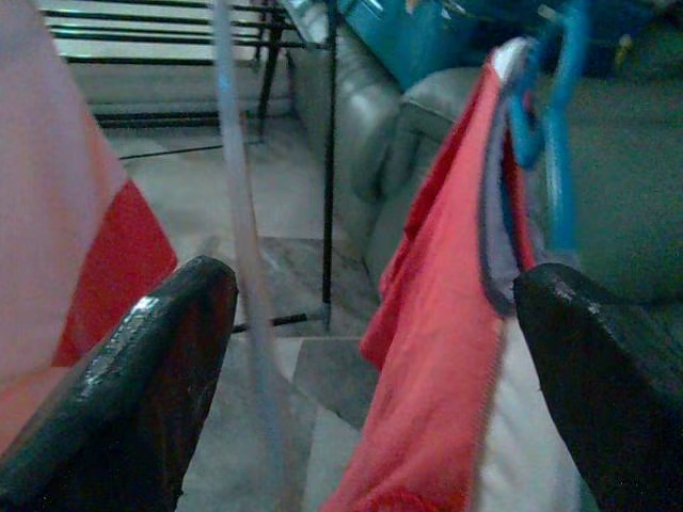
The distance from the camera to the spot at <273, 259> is 1.036 meters.
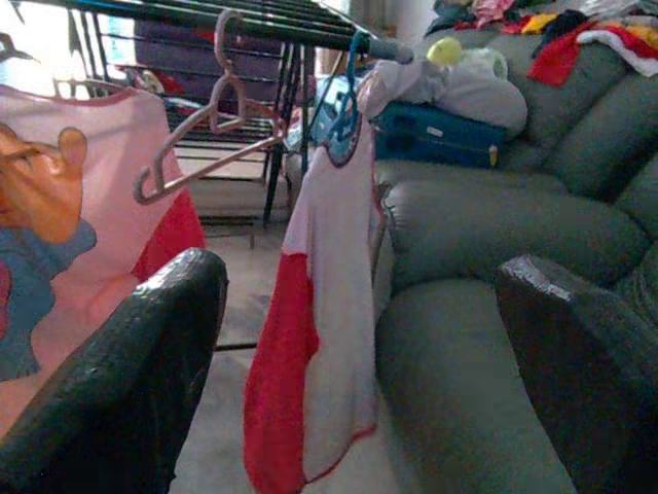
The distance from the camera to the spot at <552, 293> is 0.077 meters.
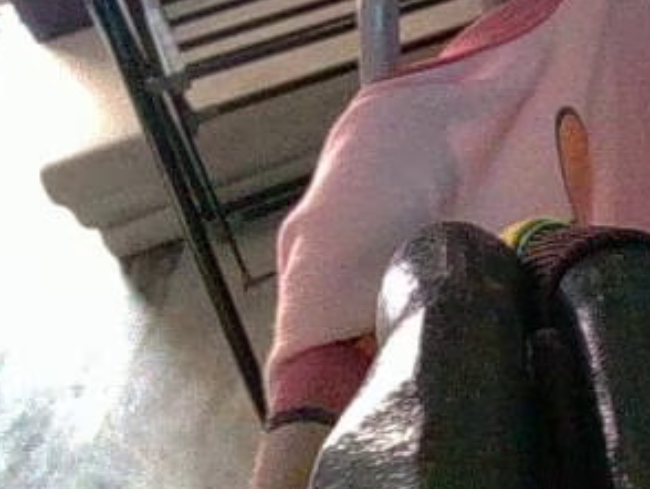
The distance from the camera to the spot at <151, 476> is 1.080 meters.
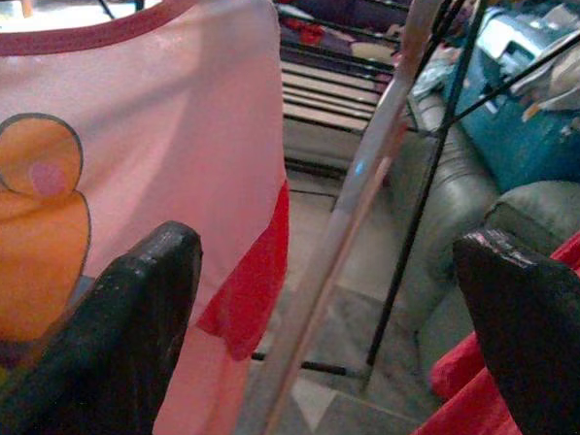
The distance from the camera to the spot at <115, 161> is 0.215 meters.
